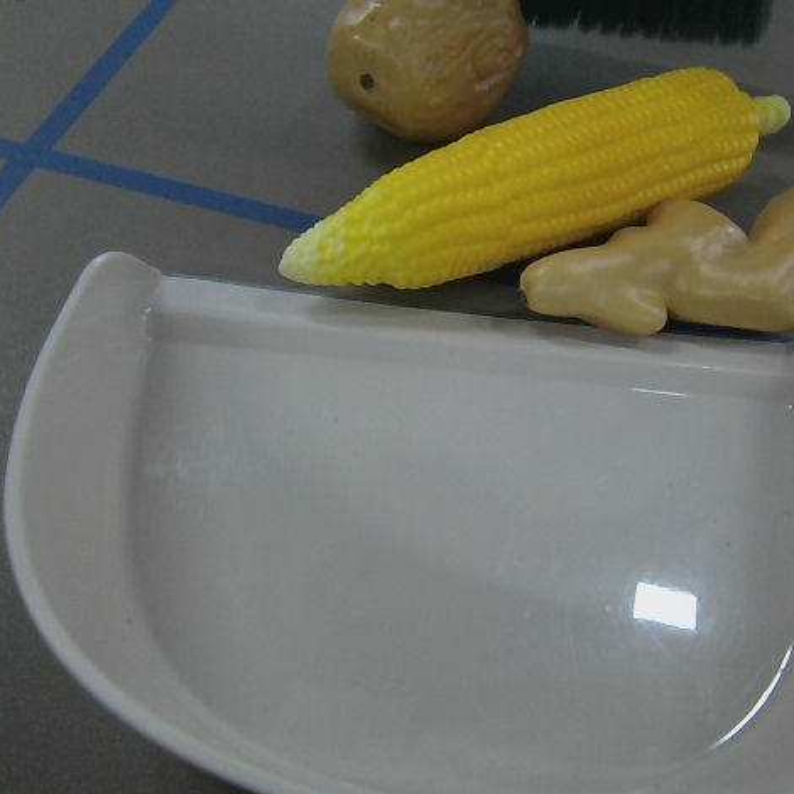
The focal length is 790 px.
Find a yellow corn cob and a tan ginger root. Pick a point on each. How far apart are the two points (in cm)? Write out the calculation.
Yellow corn cob: pixel (565, 173), depth ≈ 25.0 cm
Tan ginger root: pixel (688, 266), depth ≈ 25.7 cm
Gap in the image plane ≈ 5.0 cm
Depth gap = 25.7 - 25.0 = 0.7 cm
Straight-line distance = √(gap in the image plane² + depth gap²) = √(5.0² + 0.7²) = 5.0 cm
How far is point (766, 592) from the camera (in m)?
0.223
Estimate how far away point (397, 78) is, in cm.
28.5
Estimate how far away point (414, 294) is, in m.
0.268
